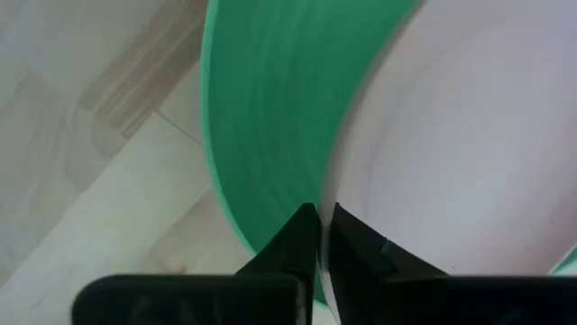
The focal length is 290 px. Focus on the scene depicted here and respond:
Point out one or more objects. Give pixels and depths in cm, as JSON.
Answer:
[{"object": "green plate", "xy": [270, 117], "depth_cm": 14.2}]

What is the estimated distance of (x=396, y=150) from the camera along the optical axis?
0.405ft

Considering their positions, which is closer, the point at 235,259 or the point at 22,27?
the point at 22,27

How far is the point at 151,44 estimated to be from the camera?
0.131 m

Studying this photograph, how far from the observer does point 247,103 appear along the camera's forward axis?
131 mm

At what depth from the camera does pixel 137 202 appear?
165 millimetres

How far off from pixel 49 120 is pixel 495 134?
211 mm

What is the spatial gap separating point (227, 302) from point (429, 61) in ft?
0.371

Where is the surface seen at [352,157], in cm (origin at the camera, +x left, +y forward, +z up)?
(-2.5, 11.6, 0.2)

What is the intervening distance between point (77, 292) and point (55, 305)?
0.060 feet

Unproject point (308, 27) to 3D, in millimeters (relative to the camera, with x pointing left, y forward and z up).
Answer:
(-9, 133, 62)

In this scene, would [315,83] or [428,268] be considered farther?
[315,83]

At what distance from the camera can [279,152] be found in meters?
0.151

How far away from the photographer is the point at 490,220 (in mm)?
155

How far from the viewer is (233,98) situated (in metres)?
0.125

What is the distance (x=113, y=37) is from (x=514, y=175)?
0.667 ft

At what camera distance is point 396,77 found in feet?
0.362

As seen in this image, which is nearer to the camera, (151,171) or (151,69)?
(151,69)
